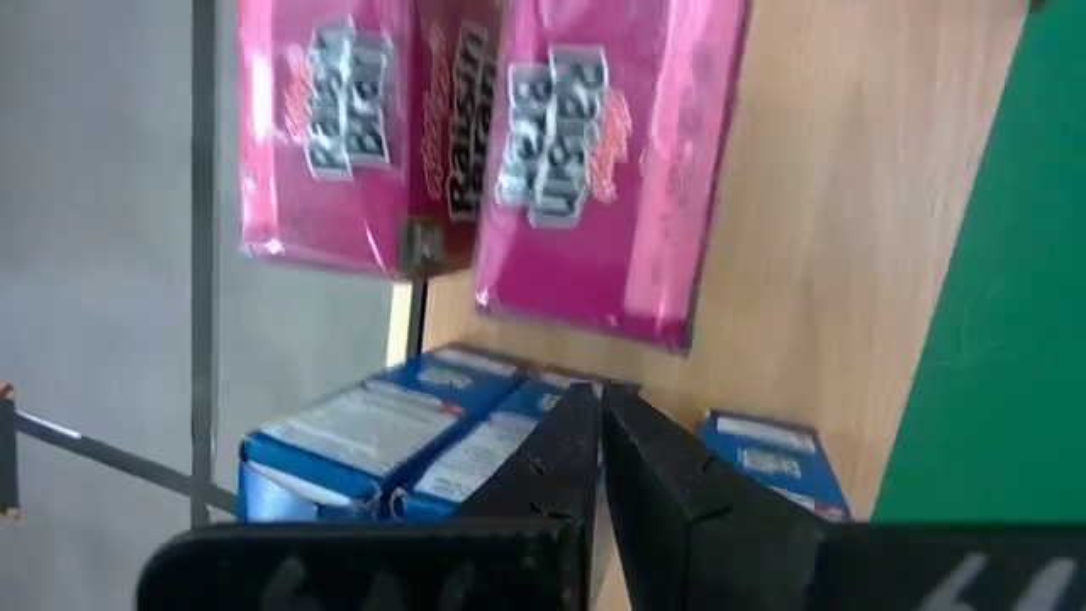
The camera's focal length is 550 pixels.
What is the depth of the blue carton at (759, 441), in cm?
18.8
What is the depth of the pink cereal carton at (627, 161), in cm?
9.9
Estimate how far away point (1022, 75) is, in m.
0.21
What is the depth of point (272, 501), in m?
0.13
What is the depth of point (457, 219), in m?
0.14
